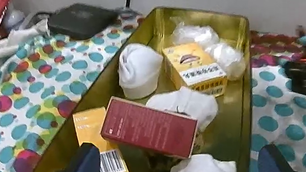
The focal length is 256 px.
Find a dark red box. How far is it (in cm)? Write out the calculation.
Position in the image: (149, 128)
Edge pixels: (104, 117), (194, 141)
Size in the image = √((194 - 104)² + (141 - 117)²) = 93 px
Physical size ≈ 6.2 cm
Distance from the camera = focal length × physical size / size in the image = 256 × 6.2 / 93 = 17.1 cm
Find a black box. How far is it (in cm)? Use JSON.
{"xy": [81, 18], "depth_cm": 45.3}
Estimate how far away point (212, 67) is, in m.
0.309
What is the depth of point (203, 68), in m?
0.307
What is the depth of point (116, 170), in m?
0.166
